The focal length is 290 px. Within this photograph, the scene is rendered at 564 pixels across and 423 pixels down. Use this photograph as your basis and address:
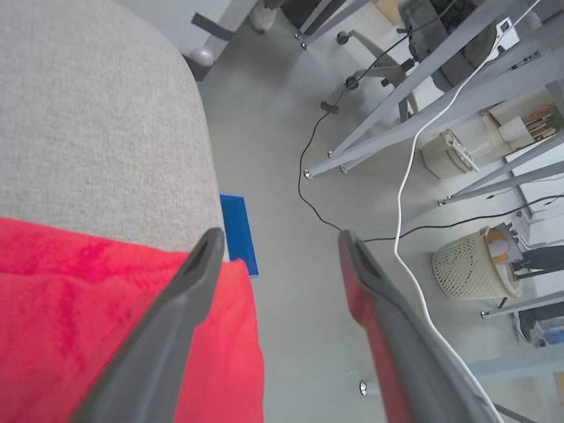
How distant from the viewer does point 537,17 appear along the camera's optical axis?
0.677m

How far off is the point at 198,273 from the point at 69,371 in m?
0.117

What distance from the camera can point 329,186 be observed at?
3.750 feet

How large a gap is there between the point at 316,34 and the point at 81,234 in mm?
1569

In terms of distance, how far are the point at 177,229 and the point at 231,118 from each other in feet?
2.525

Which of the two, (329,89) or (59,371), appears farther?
(329,89)

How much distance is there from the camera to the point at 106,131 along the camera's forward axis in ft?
0.651

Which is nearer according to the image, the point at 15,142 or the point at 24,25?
the point at 15,142

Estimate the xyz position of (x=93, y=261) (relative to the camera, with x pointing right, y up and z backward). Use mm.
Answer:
(-111, -30, -164)

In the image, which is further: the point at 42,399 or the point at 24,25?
the point at 24,25

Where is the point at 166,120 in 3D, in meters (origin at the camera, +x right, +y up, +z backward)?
(-0.101, 0.080, -0.247)

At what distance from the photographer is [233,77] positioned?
1003 mm

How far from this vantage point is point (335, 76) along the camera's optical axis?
1.535 m

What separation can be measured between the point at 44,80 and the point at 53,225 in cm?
10.1

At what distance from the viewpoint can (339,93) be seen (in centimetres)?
149.1

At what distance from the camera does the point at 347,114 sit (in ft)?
4.784

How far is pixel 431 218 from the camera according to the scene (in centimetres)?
167.8

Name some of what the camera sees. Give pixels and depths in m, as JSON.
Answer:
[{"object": "pale grey floor", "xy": [277, 146], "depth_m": 1.018}]
